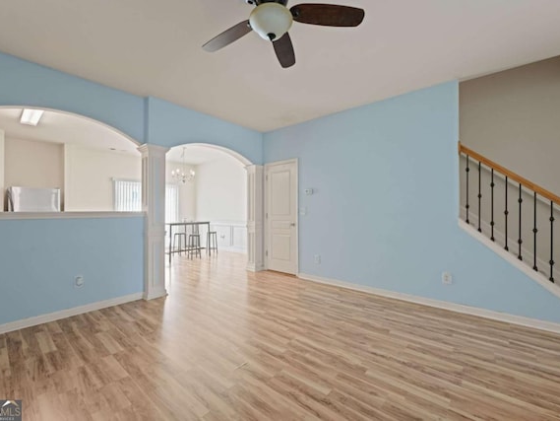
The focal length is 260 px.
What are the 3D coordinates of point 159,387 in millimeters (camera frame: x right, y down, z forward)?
(-832, 1224, 1800)

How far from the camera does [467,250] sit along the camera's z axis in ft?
10.5

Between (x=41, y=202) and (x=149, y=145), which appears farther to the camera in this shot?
(x=41, y=202)

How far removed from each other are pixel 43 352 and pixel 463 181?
513 cm

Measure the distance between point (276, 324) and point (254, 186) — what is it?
3.12 m

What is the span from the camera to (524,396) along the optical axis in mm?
1752

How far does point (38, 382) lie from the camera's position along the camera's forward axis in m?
1.84

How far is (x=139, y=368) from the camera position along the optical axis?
2.02 metres

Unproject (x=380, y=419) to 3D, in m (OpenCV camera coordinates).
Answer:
(0.58, 1.22, 1.55)

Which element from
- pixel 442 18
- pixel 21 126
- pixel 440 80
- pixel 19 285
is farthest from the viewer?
pixel 21 126

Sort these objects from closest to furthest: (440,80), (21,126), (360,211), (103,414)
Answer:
(103,414)
(440,80)
(360,211)
(21,126)

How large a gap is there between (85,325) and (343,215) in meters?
3.65

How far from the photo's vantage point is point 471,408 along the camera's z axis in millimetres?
1647

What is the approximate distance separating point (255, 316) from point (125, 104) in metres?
3.27

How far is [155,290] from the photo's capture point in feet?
12.1

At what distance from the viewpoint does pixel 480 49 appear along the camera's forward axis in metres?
2.68

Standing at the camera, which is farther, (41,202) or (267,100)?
(41,202)

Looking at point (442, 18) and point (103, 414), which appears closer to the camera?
point (103, 414)

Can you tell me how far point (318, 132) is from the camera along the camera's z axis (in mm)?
4611

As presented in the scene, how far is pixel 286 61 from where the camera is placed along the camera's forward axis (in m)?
2.25

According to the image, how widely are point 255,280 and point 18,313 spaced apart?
3.01 metres

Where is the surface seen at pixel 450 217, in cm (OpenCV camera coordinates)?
(212, 8, 334)

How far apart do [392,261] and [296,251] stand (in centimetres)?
170
